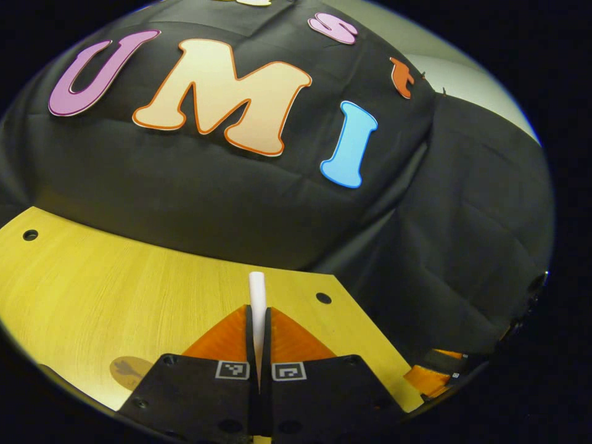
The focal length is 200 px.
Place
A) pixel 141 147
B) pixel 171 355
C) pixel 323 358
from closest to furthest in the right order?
pixel 171 355, pixel 323 358, pixel 141 147

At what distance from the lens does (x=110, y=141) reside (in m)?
0.234

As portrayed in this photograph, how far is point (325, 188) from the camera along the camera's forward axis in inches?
21.47

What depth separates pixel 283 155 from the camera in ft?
1.468

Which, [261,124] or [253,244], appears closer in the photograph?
[261,124]

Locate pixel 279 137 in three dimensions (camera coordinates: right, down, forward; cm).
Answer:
(-3.2, -22.4, 42.0)

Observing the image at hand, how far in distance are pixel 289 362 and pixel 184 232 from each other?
460 millimetres

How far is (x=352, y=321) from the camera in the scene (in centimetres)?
46.7

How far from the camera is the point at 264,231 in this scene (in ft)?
1.718

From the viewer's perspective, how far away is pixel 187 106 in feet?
0.952

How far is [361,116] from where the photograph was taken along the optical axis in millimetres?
485

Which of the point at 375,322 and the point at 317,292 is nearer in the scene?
the point at 317,292

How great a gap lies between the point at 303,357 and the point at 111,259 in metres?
0.475

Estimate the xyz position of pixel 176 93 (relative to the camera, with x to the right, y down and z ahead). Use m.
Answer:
(-0.221, -0.300, 0.259)

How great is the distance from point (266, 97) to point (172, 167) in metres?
0.273

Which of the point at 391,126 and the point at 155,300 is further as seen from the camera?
the point at 391,126

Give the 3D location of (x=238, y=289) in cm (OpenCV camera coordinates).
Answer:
(-13.4, 18.6, 43.4)

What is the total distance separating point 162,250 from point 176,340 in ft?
0.923

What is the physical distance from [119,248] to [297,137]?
54.0 centimetres

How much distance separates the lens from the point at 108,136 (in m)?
0.226

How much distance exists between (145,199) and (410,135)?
90.5cm

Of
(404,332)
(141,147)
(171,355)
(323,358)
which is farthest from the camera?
(404,332)

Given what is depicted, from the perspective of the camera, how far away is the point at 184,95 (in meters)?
0.272
